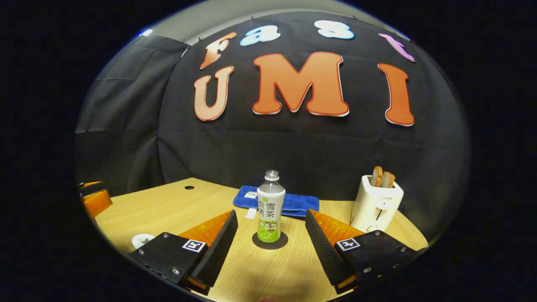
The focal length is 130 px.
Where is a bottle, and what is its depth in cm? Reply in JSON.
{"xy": [271, 191], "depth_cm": 22.2}
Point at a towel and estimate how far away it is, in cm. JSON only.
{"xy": [297, 202], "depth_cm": 43.7}
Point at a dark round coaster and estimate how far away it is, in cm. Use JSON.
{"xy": [275, 246], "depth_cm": 25.9}
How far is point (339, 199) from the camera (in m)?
0.458
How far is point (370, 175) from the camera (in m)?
0.375
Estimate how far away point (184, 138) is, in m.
0.645
